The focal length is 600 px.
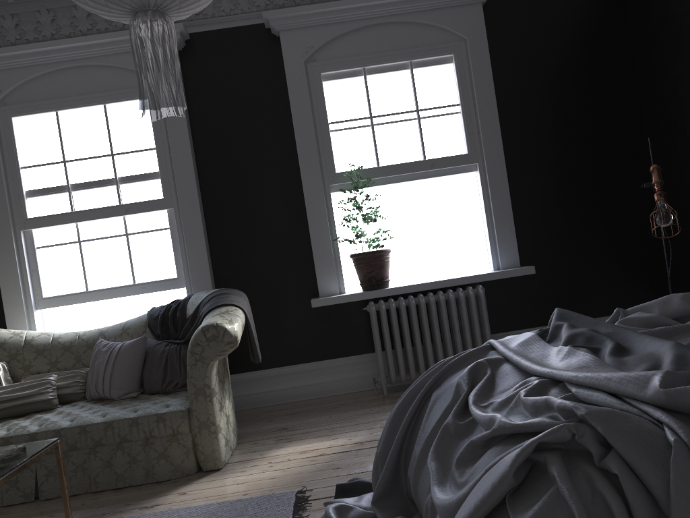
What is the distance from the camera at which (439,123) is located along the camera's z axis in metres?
5.43

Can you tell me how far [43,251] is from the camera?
17.7 feet

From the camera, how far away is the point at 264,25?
546cm

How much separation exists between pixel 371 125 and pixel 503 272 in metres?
1.76

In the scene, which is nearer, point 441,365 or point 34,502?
point 441,365

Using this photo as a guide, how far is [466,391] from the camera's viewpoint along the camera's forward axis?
2289 millimetres

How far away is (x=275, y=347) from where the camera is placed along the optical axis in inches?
216

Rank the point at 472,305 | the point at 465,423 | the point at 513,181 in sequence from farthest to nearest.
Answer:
the point at 513,181 > the point at 472,305 > the point at 465,423

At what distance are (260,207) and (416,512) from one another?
3.43 meters

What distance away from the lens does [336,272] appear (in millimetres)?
5413

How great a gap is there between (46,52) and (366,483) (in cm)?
457

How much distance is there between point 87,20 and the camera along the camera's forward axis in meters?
5.37

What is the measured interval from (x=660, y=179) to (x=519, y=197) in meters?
1.45

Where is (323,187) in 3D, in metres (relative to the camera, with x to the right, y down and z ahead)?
(-0.20, -0.76, 5.40)

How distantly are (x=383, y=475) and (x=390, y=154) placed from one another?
3375mm

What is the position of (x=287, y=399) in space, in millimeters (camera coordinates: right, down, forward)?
(-527, 1175, 5463)

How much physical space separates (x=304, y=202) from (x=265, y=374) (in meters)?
1.62

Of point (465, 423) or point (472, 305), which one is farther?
point (472, 305)

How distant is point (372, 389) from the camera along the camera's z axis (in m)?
5.48

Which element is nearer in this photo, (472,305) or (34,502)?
(34,502)

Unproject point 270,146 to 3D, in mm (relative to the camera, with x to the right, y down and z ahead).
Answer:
(-682, -1143, 5473)

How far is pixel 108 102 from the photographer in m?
5.32

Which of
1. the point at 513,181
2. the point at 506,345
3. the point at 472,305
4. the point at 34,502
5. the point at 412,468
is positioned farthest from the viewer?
the point at 513,181
